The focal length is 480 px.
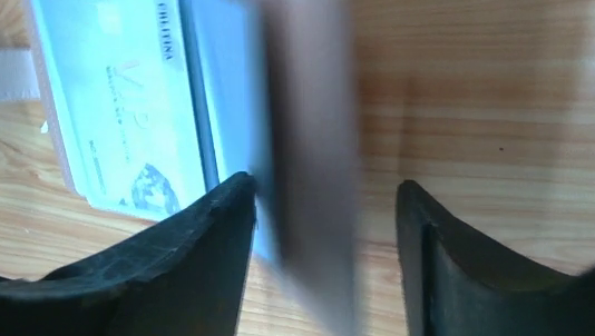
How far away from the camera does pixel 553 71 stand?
118 mm

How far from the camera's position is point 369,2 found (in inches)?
5.18

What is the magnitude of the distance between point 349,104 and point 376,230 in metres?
0.05

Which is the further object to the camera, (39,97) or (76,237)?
(76,237)

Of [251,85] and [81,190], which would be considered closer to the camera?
[251,85]

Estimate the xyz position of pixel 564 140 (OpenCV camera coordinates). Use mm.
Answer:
(74, -7, 125)

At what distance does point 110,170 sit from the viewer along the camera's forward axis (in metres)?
0.19

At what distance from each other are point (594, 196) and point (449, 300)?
0.284ft

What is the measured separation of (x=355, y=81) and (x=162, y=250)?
0.08 metres

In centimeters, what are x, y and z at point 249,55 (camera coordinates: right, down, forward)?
(-1.5, -3.5, 14.6)

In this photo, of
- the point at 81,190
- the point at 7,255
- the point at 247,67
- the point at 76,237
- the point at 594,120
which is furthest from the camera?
the point at 7,255

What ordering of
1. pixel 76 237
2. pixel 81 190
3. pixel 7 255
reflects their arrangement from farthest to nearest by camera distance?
pixel 7 255 > pixel 76 237 > pixel 81 190

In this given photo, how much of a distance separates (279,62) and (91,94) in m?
0.07

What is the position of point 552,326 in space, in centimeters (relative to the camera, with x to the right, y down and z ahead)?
(2.3, 1.4, 4.2)

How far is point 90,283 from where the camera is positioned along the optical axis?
70 millimetres

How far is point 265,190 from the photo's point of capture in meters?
0.17

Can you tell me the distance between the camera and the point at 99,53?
6.51 inches

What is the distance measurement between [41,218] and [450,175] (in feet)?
0.68

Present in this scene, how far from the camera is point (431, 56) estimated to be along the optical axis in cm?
13.1

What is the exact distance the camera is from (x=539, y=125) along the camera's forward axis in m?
0.13

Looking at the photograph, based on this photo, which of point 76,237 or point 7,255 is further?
point 7,255

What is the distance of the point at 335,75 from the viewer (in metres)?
0.14

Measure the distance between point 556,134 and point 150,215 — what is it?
146mm
